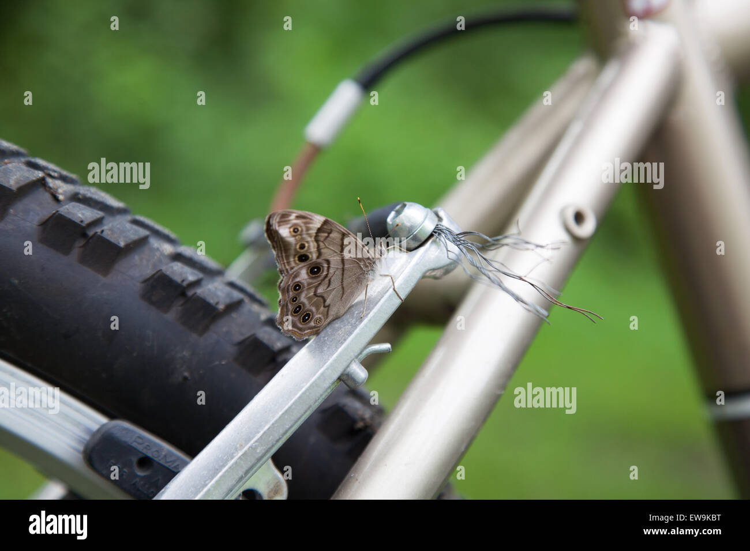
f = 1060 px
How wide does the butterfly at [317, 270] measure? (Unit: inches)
Around 1.3 inches
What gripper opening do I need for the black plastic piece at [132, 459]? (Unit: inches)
Around 0.7 inches
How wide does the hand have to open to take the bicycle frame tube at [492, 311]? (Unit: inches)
Around 0.7 inches
